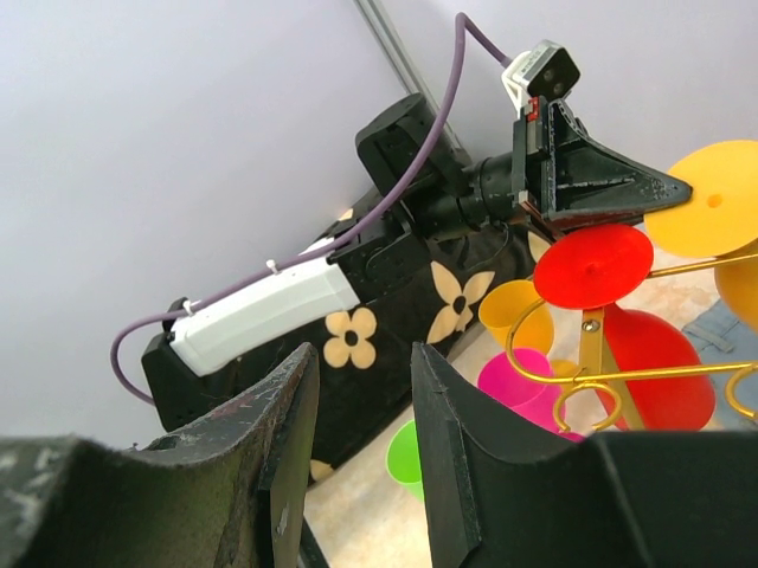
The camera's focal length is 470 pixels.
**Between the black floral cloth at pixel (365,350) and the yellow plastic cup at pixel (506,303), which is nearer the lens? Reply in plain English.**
Of the yellow plastic cup at pixel (506,303) and the black floral cloth at pixel (365,350), the camera is closer to the yellow plastic cup.

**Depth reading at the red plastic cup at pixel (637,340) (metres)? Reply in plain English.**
From where the picture was taken, the red plastic cup at pixel (637,340) is about 0.325 m away.

